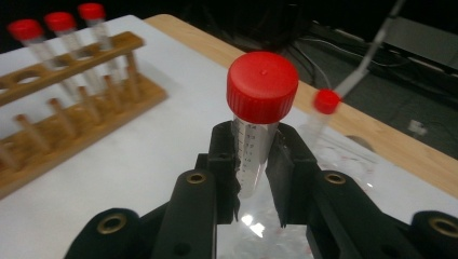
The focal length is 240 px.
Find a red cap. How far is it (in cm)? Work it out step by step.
Pixel: (263, 78)
Edge pixels: (262, 52), (262, 123)
Apparent span = 123 - 52 = 71 px
Real span ≈ 1.8 cm
Depth = focal length × real span / apparent span = 240 × 1.8 / 71 = 6.1 cm
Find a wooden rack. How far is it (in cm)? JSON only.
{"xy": [50, 139], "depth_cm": 27.8}
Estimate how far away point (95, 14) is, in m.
0.262
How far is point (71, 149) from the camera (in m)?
0.276
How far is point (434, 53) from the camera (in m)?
1.254
